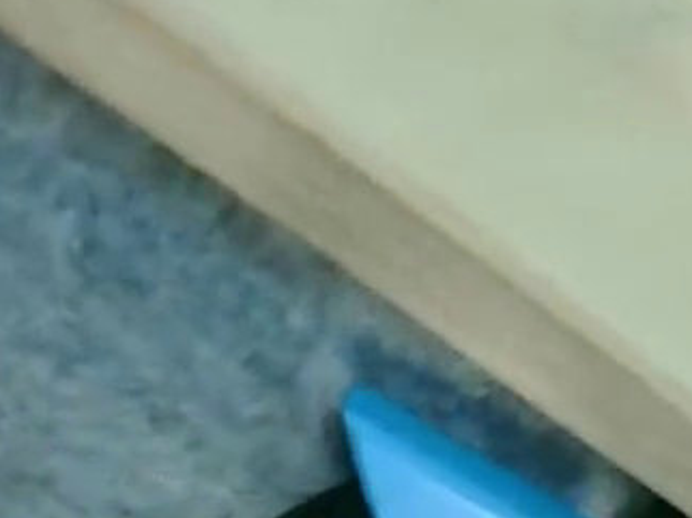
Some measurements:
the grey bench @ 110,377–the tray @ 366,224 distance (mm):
37
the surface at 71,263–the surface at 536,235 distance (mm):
48
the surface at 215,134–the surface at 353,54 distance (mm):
14
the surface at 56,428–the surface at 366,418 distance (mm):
37
